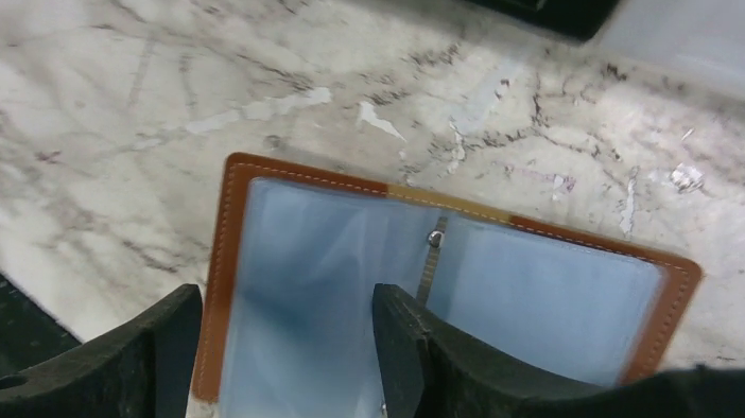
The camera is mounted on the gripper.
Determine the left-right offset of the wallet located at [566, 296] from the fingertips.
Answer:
In the left-right direction, the wallet located at [566, 296] is displaced from the claw by 90 mm right.
